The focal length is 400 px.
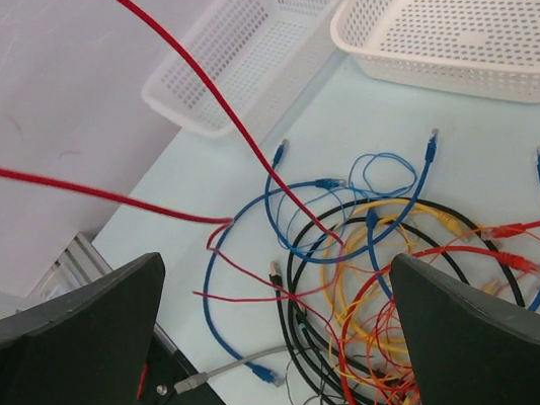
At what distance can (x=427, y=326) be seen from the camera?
111 millimetres

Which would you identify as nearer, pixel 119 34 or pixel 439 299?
pixel 439 299

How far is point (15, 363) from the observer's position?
6.7 centimetres

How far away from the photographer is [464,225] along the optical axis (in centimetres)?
44.6

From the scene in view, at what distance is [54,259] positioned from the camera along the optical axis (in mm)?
774

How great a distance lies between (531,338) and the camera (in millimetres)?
68

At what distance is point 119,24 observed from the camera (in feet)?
2.242

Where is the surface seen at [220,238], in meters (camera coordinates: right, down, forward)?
(-0.077, 0.056, 0.613)

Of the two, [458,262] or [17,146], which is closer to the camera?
[458,262]

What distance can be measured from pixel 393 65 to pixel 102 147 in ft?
1.746

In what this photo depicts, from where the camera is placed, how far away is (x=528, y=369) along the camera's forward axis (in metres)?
0.065

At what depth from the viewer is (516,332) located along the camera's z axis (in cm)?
7.3

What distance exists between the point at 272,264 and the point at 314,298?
79 millimetres

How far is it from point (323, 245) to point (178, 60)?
1.465 ft

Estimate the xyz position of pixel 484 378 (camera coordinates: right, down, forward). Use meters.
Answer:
(0.044, 0.036, 0.079)

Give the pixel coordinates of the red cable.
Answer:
(205, 77)

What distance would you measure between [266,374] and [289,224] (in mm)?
202

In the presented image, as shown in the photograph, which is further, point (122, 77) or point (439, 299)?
point (122, 77)
